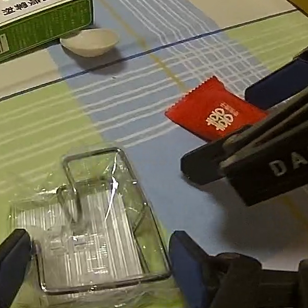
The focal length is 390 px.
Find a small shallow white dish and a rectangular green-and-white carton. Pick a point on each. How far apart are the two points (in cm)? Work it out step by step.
Small shallow white dish: pixel (89, 44), depth ≈ 27.0 cm
Rectangular green-and-white carton: pixel (17, 19), depth ≈ 26.3 cm
Offset in the image plane ≈ 5.4 cm
Depth offset = 27.0 - 26.3 = 0.7 cm
Straight-line distance = √(offset in the image plane² + depth offset²) = √(5.4² + 0.7²) = 5.4 cm
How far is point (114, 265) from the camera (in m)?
0.149
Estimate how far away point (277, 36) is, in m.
0.308
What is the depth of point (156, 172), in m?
0.218
